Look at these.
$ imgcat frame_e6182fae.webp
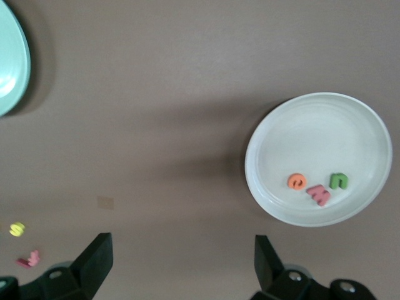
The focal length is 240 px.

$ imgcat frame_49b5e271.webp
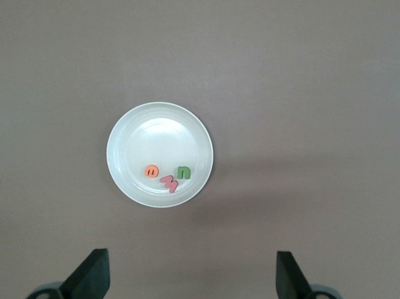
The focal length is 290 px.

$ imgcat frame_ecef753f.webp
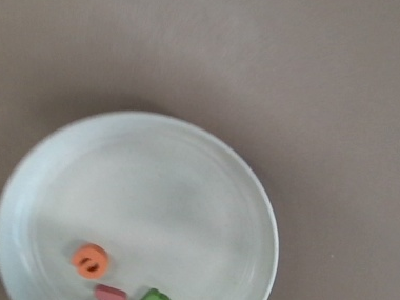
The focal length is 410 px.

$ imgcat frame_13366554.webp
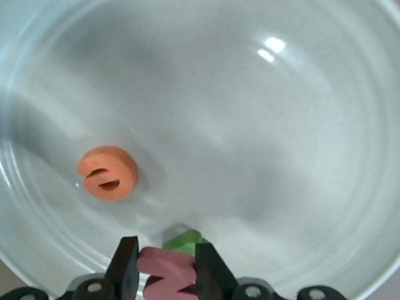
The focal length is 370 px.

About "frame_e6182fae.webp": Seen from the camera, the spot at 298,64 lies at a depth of 33.0 cm.
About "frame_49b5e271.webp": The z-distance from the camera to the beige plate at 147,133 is 54.6 cm.
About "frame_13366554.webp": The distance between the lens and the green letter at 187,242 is 18.7 cm.
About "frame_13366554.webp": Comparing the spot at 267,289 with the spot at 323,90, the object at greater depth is the spot at 323,90.
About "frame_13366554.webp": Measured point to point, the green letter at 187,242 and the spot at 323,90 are 9.8 cm apart.
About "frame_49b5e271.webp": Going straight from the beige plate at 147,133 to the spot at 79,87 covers 15.5 cm.
